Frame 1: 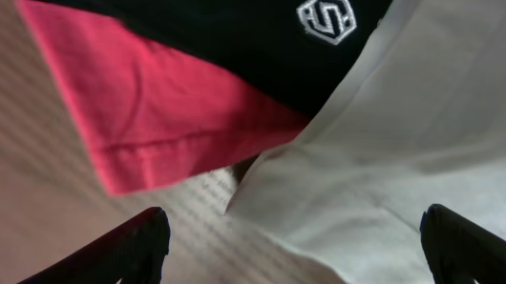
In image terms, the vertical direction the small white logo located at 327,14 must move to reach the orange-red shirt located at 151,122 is down.
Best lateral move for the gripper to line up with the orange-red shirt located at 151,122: left.
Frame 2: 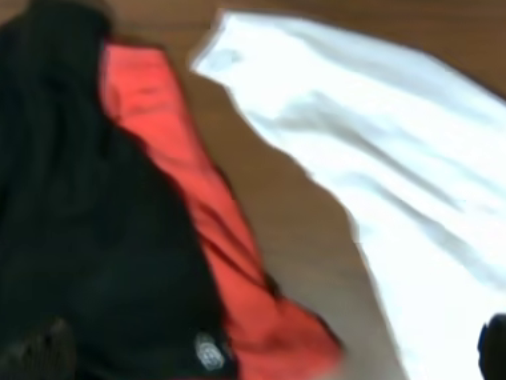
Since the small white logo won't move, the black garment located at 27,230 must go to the right in the image to meet it.
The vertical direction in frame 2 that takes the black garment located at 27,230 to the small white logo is down.
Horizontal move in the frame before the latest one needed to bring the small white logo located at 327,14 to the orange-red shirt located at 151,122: left.
